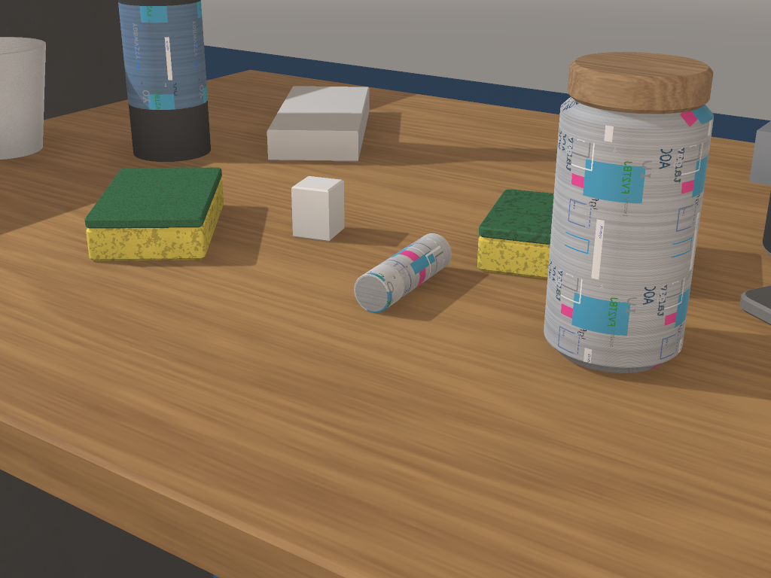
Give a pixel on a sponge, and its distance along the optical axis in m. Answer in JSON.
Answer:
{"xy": [156, 214], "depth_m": 0.565}

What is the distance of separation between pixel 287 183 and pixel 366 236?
0.404 ft

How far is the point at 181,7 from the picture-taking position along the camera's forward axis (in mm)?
719

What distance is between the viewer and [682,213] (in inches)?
16.41

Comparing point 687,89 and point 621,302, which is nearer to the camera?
point 687,89

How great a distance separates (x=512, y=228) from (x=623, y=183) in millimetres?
141

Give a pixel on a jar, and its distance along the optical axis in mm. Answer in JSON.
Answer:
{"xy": [627, 208], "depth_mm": 412}

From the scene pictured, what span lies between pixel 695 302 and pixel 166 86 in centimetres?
41.9

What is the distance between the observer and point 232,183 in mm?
708

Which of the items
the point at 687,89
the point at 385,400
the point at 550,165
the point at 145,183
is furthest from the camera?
the point at 550,165

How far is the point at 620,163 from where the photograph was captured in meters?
0.406

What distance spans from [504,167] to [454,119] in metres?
0.153

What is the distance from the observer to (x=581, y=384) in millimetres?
439

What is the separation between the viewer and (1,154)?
29.89 inches

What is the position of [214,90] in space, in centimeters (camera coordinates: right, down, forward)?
(-17.0, -19.7, 99.0)

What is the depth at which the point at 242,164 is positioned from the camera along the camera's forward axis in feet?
2.466

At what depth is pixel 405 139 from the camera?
820 mm

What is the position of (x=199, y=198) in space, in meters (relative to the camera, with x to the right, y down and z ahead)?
(-0.111, -0.054, 0.593)

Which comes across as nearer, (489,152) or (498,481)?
(498,481)
